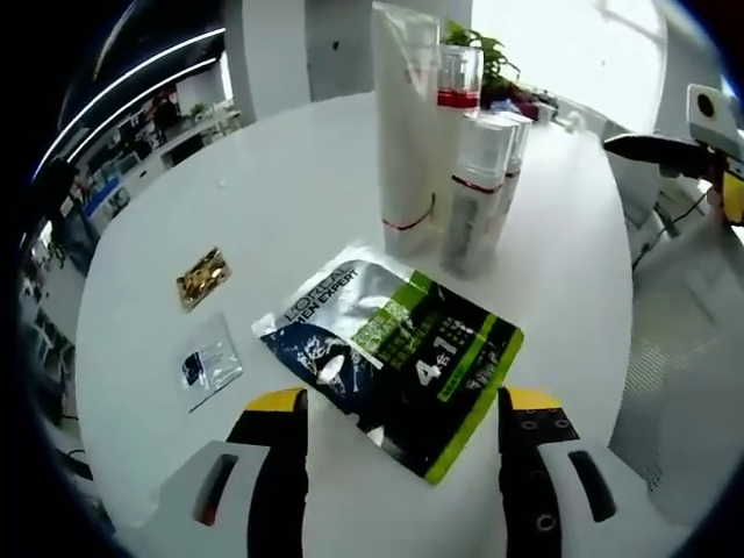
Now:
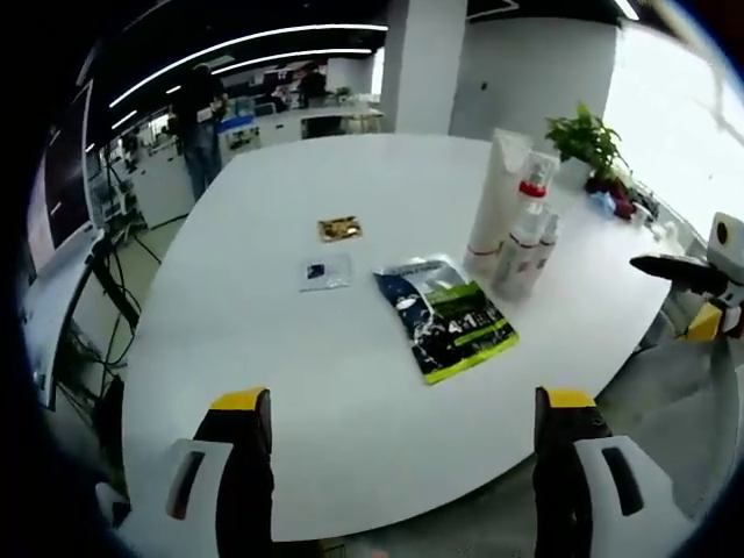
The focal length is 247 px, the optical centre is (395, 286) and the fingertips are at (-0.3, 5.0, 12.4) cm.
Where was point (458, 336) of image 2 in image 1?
[441, 385]
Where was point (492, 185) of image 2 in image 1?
[393, 106]
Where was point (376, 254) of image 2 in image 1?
[255, 298]
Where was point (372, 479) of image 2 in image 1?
out of view
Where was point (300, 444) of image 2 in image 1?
out of view
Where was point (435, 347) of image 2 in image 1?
[413, 423]
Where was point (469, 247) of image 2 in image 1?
[385, 221]
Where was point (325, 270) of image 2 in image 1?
[201, 362]
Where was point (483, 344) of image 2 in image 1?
[481, 375]
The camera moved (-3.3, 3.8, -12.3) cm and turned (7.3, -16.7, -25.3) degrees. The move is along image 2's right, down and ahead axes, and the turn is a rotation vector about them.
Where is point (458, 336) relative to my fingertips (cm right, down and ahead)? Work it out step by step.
Same point in image 1: (441, 385)
Lens distortion: small
Corrected for the turn = (441, 385) rotated by (-7.3, 16.7, 25.3) degrees = (462, 461)
Shift in y = 461 - 336 = 125 px
Pixels from centre = 461 - 286 = 175 px
Depth = (focal length · move down - pixels from centre · move ahead) / shift = (247 · 3.8 - 175 · (-12.3)) / 125 = (938.6 - (-2152.5)) / 125 = 3091.1 / 125 = 24.7 cm
Right of the camera ≈ 6.6 cm
Down from the camera ≈ 5.2 cm
Offset = (right, down, depth) - fingertips = (6.6, 5.2, 24.7) - (-0.3, 5.0, 12.4) = (6.9, 0.2, 12.3) cm
Between the fingers? no
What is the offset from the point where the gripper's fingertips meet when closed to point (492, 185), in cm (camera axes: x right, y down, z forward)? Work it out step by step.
Same point in image 1: (393, 106)
Lens distortion: too large to triangulate
Depth by eye ≈ 23.2 cm
Right of the camera ≈ 10.3 cm
Down from the camera ≈ -10.8 cm
Offset = (right, down, depth) - fingertips = (10.3, -10.8, 23.2) - (-0.3, 5.0, 12.4) = (10.6, -15.8, 10.8) cm
Between the fingers? no
